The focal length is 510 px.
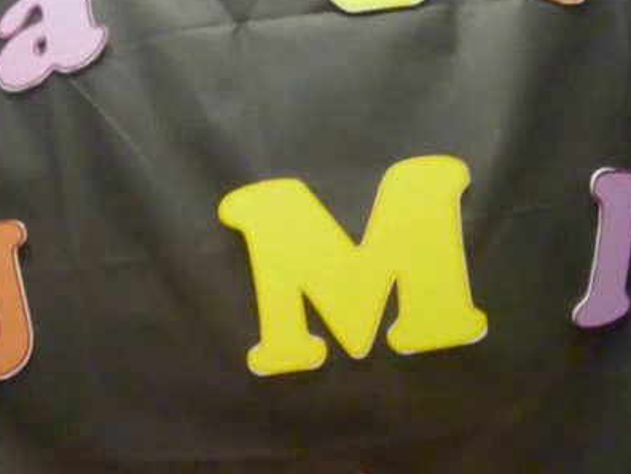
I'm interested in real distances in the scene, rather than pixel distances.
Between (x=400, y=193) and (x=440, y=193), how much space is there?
0.199 feet

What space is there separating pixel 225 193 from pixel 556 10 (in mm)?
684

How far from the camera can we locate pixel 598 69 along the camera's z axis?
29.03 inches

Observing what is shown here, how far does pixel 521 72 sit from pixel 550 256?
0.331 metres

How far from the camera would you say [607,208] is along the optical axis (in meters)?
0.755

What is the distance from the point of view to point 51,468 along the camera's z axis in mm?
754

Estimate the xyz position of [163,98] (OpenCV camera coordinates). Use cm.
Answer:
(-22.6, -25.2, 74.6)

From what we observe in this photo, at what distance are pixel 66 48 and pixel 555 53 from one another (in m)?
0.814

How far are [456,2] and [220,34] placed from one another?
15.35 inches

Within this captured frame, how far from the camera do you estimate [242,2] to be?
2.440ft

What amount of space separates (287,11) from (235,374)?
65.5 cm

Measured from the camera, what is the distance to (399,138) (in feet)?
2.446

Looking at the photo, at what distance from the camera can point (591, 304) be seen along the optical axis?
76.5 cm

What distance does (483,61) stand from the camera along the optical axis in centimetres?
74.0

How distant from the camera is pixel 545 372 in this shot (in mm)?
761

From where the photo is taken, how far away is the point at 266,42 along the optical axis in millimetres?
744

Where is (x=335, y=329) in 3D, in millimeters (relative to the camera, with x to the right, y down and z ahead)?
(31, 154, 743)

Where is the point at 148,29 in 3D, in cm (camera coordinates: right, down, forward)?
(-25.1, -39.6, 74.3)
